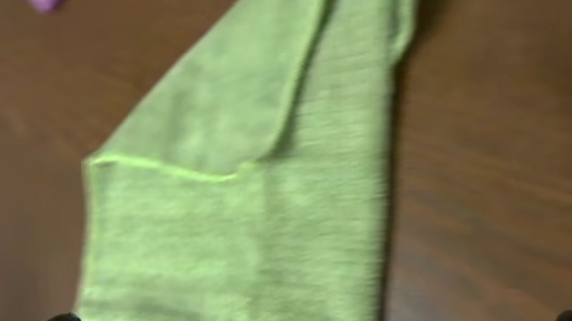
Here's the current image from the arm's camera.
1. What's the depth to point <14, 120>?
around 0.423 m
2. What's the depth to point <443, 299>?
around 0.230 m
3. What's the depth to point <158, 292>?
around 0.311 m
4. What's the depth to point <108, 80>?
around 0.373 m
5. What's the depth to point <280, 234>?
around 0.273 m
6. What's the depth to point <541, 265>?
around 0.212 m
